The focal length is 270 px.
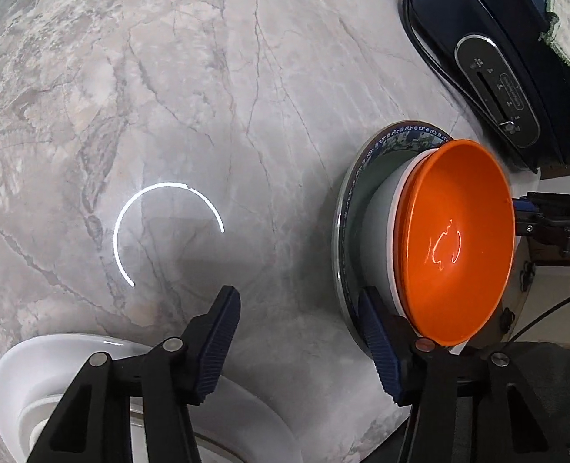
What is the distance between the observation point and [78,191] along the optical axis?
4.45 inches

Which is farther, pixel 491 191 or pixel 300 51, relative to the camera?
pixel 300 51

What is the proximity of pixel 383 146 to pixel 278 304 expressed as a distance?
10.6cm

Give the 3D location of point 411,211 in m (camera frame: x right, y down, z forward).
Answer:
(0.050, -0.008, 0.097)

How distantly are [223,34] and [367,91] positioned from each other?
0.389ft

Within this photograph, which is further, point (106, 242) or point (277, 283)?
point (277, 283)

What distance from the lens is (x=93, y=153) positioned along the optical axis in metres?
0.116

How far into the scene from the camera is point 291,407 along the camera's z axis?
15.4 centimetres

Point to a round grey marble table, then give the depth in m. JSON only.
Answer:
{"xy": [230, 76], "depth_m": 0.146}

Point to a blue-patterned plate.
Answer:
(354, 189)

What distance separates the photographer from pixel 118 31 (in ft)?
0.379

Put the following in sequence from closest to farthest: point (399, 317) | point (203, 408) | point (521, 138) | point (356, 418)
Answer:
1. point (399, 317)
2. point (203, 408)
3. point (356, 418)
4. point (521, 138)

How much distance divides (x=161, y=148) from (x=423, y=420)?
0.160 m

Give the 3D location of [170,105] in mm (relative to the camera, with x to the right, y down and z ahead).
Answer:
(-67, -72, 133)

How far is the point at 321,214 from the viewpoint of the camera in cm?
16.6

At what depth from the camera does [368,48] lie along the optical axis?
19.0 cm

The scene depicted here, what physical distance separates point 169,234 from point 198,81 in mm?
93

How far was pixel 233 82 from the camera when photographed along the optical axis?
5.77 inches

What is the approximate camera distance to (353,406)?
0.564ft
